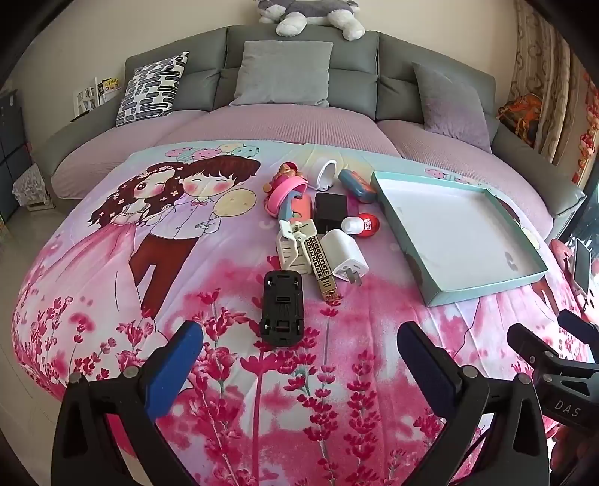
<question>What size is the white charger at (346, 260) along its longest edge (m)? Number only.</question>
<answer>0.057</answer>
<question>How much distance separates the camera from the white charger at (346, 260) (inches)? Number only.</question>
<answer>8.3</answer>
